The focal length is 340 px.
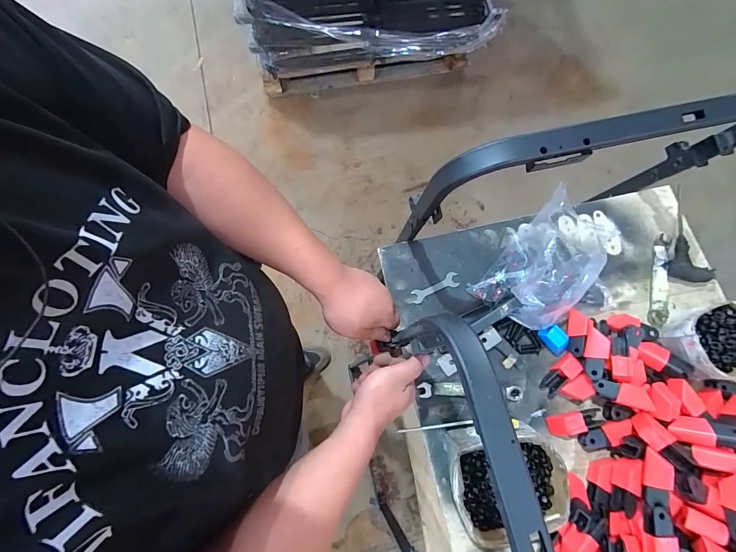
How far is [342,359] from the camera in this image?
1.35 metres

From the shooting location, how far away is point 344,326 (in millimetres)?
423

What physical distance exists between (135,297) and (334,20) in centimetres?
165.4

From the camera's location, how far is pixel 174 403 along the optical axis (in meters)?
0.25

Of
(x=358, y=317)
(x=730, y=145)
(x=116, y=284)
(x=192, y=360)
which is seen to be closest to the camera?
(x=116, y=284)

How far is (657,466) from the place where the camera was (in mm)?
519

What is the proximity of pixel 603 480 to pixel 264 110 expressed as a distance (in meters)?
1.91

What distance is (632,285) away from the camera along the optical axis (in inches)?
25.87

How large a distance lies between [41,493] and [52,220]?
0.14 metres

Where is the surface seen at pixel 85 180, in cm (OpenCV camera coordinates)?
(-17.7, -6.0, 21.1)

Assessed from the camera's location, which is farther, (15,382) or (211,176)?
(211,176)

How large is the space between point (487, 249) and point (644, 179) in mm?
343

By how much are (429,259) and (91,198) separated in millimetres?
540

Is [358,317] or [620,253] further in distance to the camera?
[620,253]

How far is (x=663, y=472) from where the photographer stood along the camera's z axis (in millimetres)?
513

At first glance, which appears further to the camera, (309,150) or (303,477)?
(309,150)

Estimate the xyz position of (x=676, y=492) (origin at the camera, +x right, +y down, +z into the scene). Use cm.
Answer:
(46.4, 32.7, 50.7)

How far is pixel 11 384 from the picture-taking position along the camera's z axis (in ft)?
0.57

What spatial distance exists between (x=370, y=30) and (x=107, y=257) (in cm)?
163.6

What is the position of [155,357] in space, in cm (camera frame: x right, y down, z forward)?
(-15.7, 6.0, 24.9)

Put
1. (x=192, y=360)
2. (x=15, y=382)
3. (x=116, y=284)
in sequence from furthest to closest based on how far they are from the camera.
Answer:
1. (x=192, y=360)
2. (x=116, y=284)
3. (x=15, y=382)

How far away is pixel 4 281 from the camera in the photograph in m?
0.17

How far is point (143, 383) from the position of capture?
23.7cm
